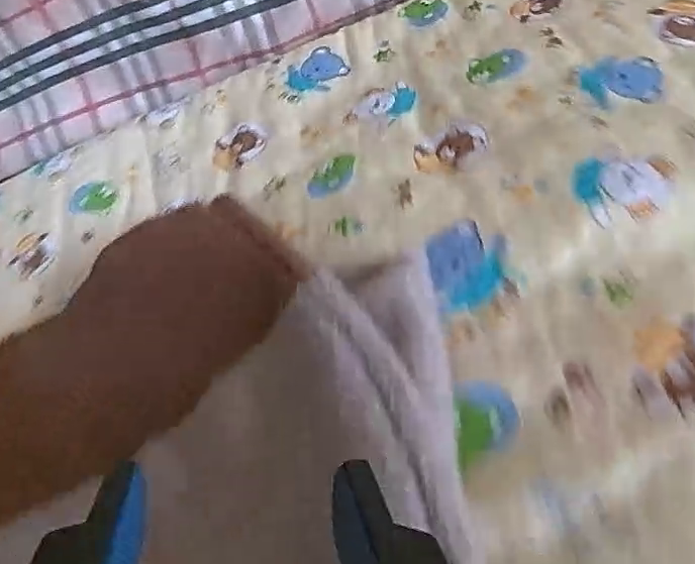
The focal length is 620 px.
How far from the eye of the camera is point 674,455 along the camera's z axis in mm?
136

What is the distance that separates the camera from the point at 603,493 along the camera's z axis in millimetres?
139

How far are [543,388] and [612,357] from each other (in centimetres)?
2.1

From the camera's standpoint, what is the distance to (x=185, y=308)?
0.704ft

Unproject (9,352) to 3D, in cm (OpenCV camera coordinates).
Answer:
(-14.9, 3.1, 24.6)

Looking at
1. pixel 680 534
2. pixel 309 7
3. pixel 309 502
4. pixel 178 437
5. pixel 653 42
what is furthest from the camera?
pixel 309 7

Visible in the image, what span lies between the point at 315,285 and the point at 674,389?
110 millimetres

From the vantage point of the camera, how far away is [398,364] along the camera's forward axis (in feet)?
0.546

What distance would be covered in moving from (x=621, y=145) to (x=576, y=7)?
0.312 ft

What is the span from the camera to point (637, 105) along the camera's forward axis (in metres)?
0.206

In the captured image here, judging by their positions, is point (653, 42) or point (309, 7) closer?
point (653, 42)

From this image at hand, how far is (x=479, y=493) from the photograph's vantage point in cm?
15.6

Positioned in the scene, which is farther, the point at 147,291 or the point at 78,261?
the point at 78,261

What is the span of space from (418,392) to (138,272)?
0.405ft

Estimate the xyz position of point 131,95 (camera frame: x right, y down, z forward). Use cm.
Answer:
(-12.9, -11.7, 35.6)

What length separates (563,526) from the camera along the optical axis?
0.457 feet

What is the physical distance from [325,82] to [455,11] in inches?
3.04

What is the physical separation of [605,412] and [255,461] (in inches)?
3.89

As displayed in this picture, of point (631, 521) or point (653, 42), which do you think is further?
point (653, 42)

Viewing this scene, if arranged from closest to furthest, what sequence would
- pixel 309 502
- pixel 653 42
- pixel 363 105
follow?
pixel 309 502, pixel 653 42, pixel 363 105

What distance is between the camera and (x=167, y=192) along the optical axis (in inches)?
12.18

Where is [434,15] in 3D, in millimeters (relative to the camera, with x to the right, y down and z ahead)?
(49, -137, 300)

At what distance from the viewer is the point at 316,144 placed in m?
0.282
